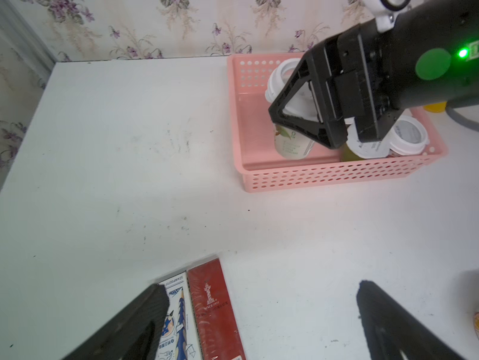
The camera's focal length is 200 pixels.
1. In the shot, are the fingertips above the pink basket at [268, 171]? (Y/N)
N.
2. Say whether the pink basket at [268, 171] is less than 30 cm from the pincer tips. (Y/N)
Y.
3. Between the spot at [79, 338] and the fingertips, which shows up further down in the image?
The spot at [79, 338].
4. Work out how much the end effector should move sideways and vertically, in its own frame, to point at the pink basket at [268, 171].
Right: 0.6 cm, down: 3.3 cm.
